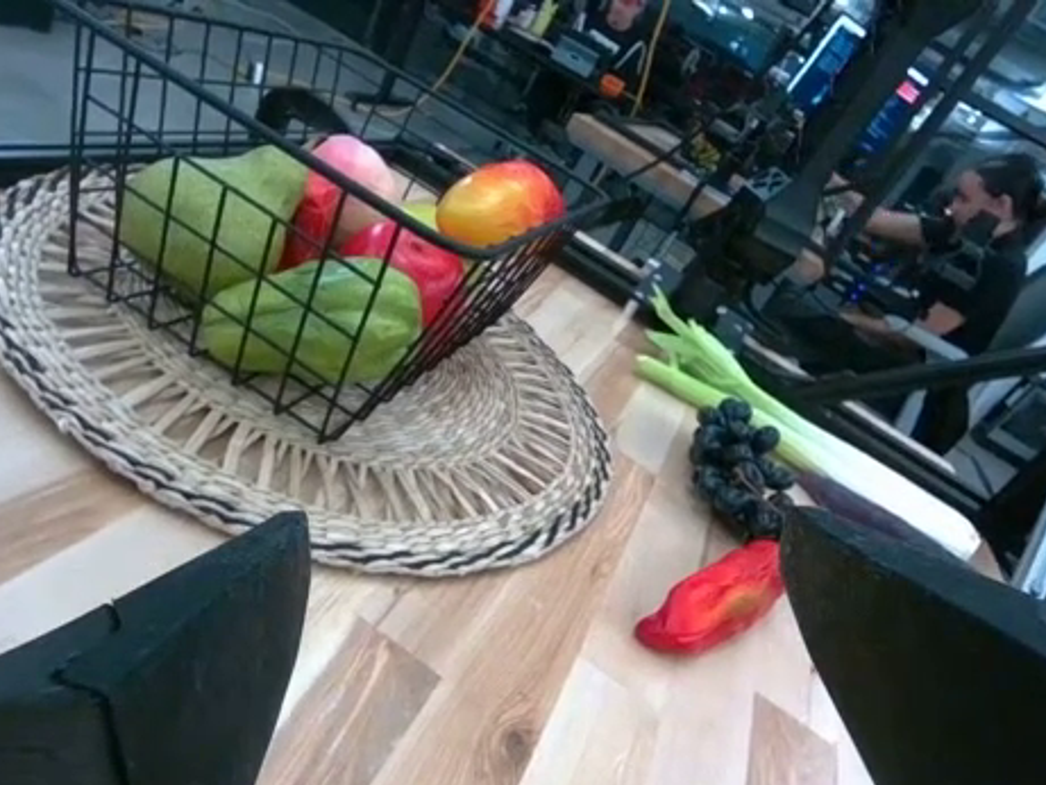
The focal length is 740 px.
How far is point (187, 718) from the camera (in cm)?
7.3
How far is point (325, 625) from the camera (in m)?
0.271
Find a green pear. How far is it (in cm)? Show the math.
Location: (223, 184)
Opposite edges: (120, 235), (294, 214)
Apparent size = sqrt((294 - 120)^2 + (235 - 214)^2) = 175 px
True size ≈ 8.6 cm
Depth = focal length * true size / apparent size = 740 * 8.6 / 175 = 36.4 cm
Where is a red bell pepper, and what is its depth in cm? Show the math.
Location: (722, 600)
Opposite edges: (696, 572), (733, 637)
Apparent size = sqrt((733 - 696)^2 + (637 - 572)^2) = 75 px
True size ≈ 3.9 cm
Depth = focal length * true size / apparent size = 740 * 3.9 / 75 = 38.5 cm
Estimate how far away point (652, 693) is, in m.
0.325
